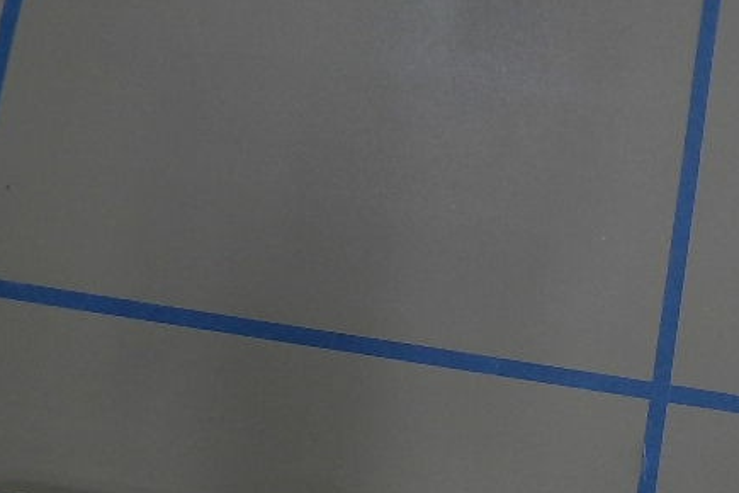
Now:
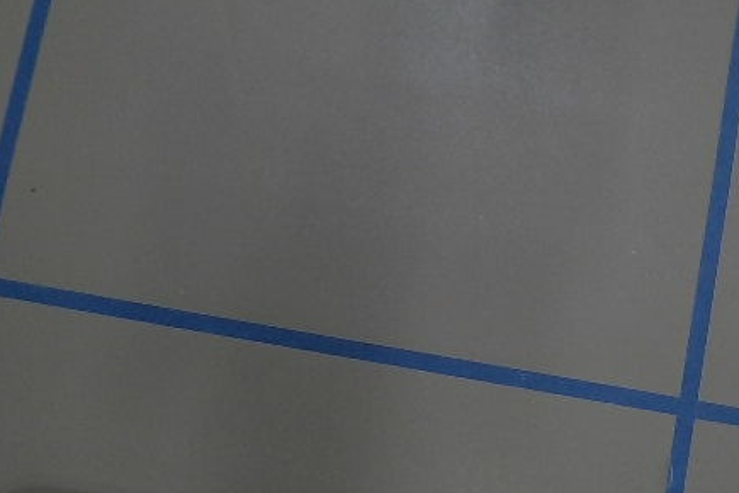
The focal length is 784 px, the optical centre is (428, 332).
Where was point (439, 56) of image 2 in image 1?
[408, 48]
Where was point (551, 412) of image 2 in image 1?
[525, 398]
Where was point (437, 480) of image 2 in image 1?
[413, 468]
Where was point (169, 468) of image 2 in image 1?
[146, 461]
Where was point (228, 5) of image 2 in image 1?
[198, 1]
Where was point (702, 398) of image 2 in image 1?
[674, 382]
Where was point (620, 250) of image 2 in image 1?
[591, 237]
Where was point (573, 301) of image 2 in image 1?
[545, 288]
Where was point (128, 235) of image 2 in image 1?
[102, 231]
